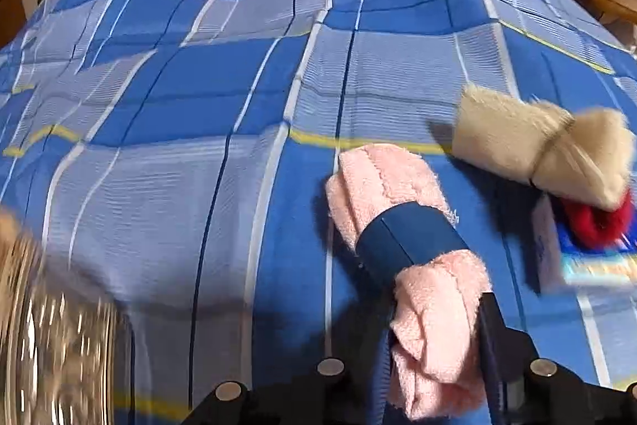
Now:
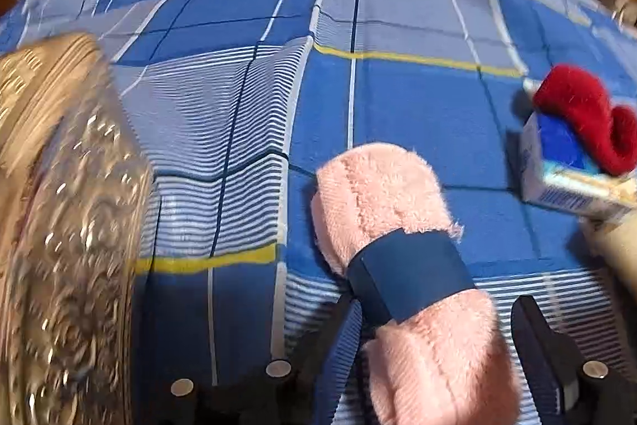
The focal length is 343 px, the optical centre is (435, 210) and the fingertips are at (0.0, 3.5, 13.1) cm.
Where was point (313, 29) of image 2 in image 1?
[288, 113]
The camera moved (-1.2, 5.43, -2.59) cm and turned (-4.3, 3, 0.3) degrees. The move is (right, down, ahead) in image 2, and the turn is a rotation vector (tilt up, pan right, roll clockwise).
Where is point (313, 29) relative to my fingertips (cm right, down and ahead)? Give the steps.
Same point in image 1: (288, 113)
Lens distortion: too large to triangulate
Depth ~ 19.9 cm
Right of the camera ~ -8.3 cm
Down from the camera ~ -12.3 cm
From the fingertips = (right, down, depth) - fingertips = (-8.3, -12.3, 19.9) - (0.0, 3.5, 13.1) = (-8.3, -15.8, 6.8) cm
Between the fingers? no
